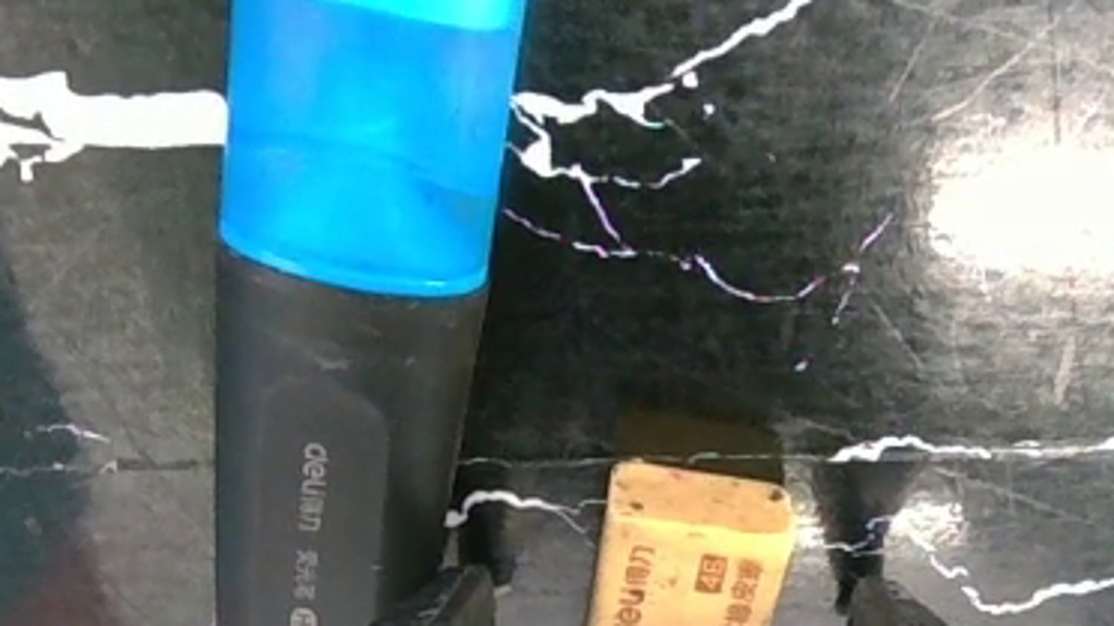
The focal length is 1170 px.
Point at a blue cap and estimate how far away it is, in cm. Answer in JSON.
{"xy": [375, 19], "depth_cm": 10.3}
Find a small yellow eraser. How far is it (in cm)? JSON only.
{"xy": [696, 549], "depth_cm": 13.7}
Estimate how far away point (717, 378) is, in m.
0.139
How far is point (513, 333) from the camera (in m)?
0.135
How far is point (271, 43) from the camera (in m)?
0.105
